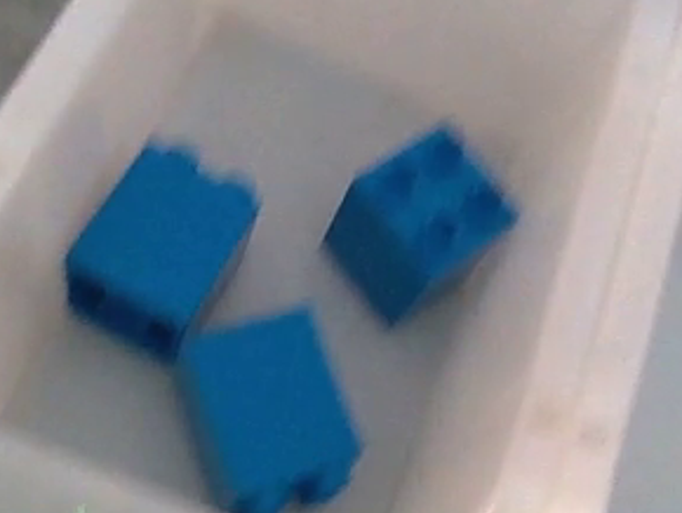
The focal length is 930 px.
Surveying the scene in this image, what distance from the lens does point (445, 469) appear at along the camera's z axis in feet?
0.66

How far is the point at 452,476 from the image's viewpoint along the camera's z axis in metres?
0.19

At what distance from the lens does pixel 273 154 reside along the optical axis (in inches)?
10.68

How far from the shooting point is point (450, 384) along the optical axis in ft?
0.76

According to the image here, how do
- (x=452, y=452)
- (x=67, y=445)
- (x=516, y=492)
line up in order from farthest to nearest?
(x=67, y=445), (x=452, y=452), (x=516, y=492)

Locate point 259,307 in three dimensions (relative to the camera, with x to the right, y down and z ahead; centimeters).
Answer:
(-2.2, 1.4, 25.1)

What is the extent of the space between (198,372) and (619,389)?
0.298 feet

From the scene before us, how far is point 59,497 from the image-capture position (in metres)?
0.18

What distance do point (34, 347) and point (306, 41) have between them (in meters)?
0.12

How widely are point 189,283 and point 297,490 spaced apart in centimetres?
5.4

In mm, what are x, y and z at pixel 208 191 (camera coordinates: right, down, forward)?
(-32, -15, 224)

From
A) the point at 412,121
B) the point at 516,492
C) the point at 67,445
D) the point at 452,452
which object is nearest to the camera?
the point at 516,492

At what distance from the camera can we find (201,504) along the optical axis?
22.5 centimetres

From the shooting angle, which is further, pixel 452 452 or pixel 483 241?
pixel 483 241

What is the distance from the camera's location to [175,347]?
221mm

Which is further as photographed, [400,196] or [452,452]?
[400,196]

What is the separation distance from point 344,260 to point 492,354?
61 mm

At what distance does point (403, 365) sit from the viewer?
253 millimetres

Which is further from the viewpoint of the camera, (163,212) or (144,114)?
(144,114)

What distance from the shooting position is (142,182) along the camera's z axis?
0.726 ft

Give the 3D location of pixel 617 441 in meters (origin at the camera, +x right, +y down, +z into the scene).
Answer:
(0.052, 0.035, 0.172)

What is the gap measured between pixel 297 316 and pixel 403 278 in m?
0.03

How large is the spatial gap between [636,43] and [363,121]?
0.09 meters
